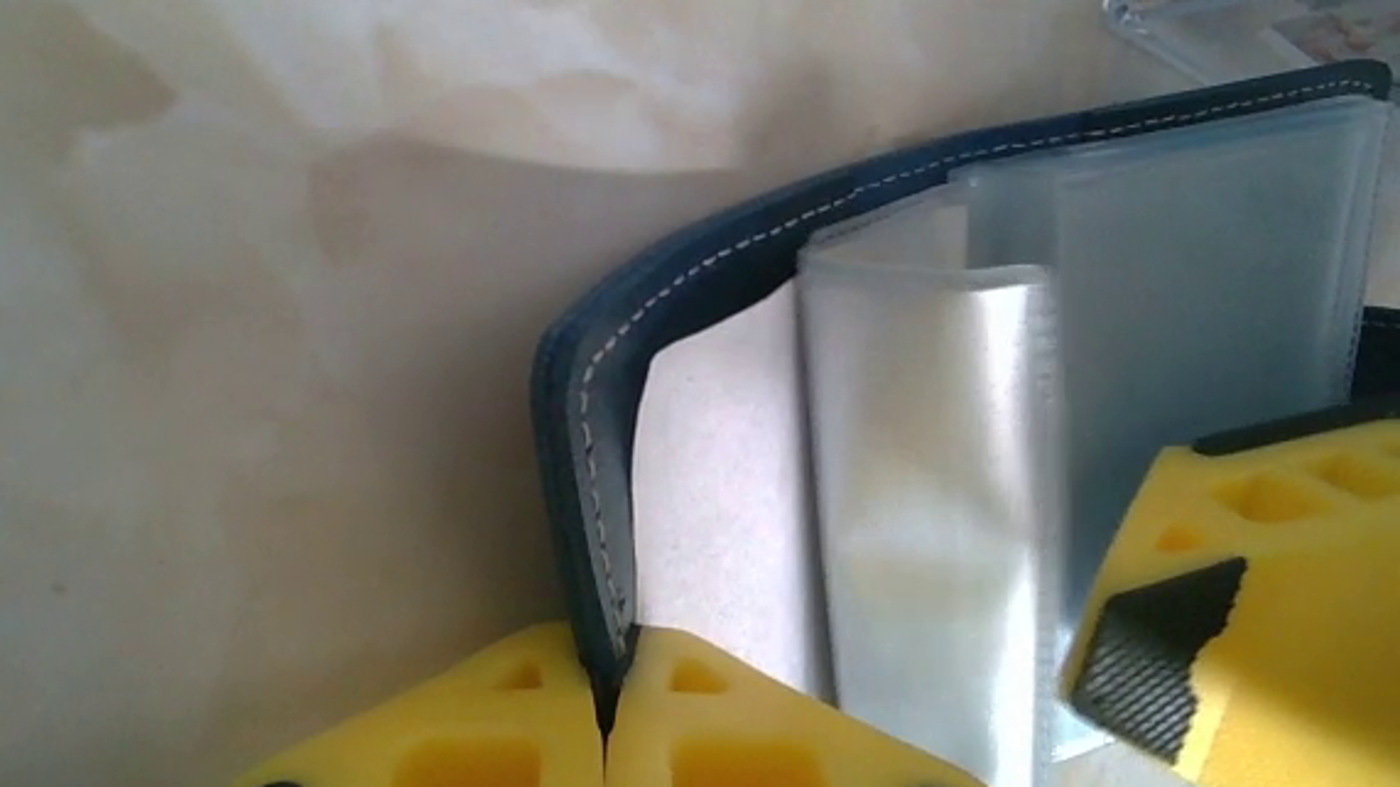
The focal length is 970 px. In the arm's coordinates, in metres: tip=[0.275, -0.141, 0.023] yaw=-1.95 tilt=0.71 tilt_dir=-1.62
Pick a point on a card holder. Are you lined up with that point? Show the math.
Card holder: pixel (910, 447)
Spot straight below the gripper: (542, 636)
Gap right in the image ≈ 0.038 m
Gap up in the image ≈ 0.018 m
Image right, in the arm's axes = (cos(yaw), sin(yaw)) = (cos(-1.95), sin(-1.95)) = (-0.370, -0.929)
Image up, in the arm's axes = (-sin(yaw), cos(yaw)) = (0.929, -0.370)
Move = gap right × image right + gap up × image up = 0.038 × (-0.370, -0.929) + 0.018 × (0.929, -0.370) = (0.003, -0.042) m
Goal = tip + move = (0.275, -0.141) + (0.003, -0.042) = (0.278, -0.183) m
Distance to move = √(0.003² + (-0.042)²) = 0.042 m
Lined up (within 0.02 m)? 0.042 ≥ 0.02, so no
